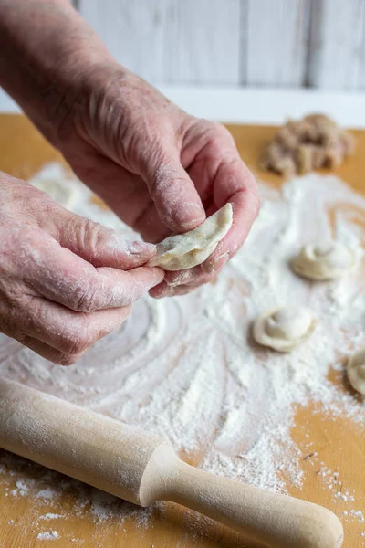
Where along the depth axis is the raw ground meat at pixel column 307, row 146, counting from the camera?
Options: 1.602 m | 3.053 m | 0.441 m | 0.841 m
0.841 m
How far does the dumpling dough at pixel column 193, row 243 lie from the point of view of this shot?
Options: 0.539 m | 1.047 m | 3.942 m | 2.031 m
0.539 m
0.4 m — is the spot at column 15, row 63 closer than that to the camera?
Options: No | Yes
No
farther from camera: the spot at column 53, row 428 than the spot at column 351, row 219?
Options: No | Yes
No
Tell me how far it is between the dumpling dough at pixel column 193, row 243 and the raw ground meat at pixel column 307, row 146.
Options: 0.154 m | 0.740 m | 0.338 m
0.338 m
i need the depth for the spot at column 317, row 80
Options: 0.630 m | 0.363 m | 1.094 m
1.094 m
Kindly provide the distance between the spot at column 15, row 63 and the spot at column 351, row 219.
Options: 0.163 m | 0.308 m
0.308 m
